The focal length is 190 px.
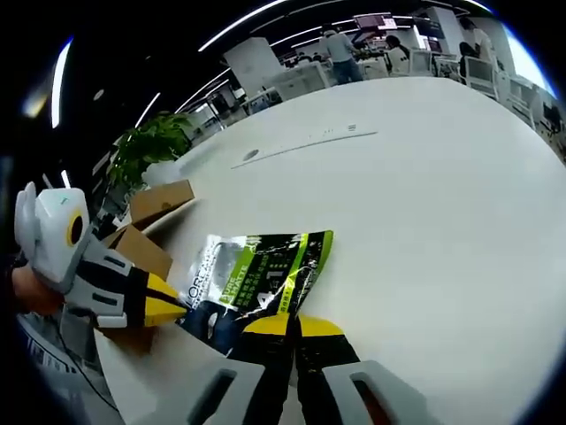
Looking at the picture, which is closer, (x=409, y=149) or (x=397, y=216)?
(x=397, y=216)

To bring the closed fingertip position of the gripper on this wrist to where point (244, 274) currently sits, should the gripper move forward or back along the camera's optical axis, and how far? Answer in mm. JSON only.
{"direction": "forward", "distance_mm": 32}

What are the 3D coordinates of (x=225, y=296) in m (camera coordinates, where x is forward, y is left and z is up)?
(0.152, 0.059, -0.061)

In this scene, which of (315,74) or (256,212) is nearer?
(256,212)

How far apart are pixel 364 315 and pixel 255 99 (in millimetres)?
4025

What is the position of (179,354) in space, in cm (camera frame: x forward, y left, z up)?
(13.5, 11.9, -13.3)

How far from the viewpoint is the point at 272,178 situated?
0.883 feet

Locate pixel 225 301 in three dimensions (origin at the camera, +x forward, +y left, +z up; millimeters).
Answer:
(149, 60, -65)

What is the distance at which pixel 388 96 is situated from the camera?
34.3 cm

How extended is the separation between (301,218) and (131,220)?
23.8 cm

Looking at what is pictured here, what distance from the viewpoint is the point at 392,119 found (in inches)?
10.05

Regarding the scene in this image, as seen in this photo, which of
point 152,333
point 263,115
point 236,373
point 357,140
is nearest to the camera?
point 236,373

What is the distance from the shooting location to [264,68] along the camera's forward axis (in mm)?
3733

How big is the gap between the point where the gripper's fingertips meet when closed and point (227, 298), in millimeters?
72

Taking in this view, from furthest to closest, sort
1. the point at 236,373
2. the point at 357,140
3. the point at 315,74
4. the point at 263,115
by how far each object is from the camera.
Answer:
the point at 315,74
the point at 263,115
the point at 357,140
the point at 236,373

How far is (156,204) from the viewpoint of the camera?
230mm

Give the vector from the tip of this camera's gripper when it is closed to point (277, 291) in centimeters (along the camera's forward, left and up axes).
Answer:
(0.8, 2.3, 0.7)

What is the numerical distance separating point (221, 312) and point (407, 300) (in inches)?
5.74

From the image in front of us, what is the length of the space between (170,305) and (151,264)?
104 mm

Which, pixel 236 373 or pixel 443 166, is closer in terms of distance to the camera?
pixel 236 373

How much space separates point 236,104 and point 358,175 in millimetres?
5791

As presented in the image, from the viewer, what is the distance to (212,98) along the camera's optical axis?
14.077 feet

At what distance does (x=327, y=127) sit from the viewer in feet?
1.055

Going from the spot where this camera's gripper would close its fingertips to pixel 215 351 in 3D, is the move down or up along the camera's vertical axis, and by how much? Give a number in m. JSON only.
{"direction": "down", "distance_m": 0.052}

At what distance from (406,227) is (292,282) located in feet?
0.327

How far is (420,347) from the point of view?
7.4cm

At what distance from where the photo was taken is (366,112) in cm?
30.8
